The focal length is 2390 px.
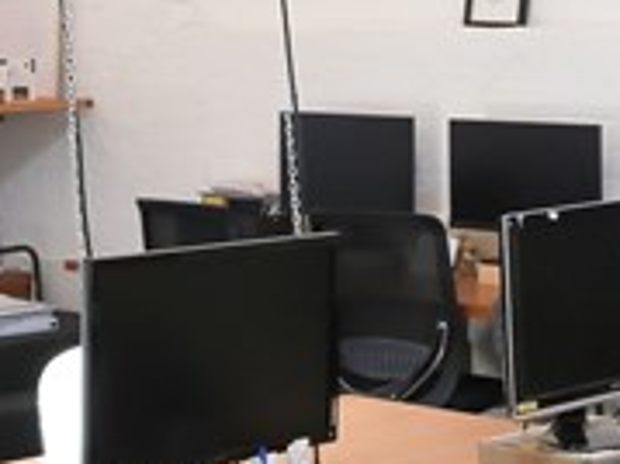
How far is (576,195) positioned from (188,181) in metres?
1.81

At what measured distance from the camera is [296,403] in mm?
3487

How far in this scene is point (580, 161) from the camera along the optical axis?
22.1 ft

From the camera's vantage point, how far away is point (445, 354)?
6091 mm

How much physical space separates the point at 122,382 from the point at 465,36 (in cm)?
411

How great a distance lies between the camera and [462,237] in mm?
7000

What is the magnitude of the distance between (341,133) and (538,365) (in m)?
3.70

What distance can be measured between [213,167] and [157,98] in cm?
36

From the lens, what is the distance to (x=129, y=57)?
8313mm

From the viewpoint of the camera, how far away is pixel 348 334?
6.24 m

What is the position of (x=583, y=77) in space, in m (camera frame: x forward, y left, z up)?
(6.88, -0.78, 0.44)

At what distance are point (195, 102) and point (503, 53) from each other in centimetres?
138

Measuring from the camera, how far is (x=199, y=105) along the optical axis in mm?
8065

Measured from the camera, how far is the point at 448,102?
724 centimetres

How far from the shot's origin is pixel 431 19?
734cm

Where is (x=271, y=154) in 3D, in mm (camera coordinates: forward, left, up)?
(7818, 125, 254)

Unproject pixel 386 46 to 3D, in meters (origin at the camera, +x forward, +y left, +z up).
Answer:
(7.41, -0.23, 0.57)
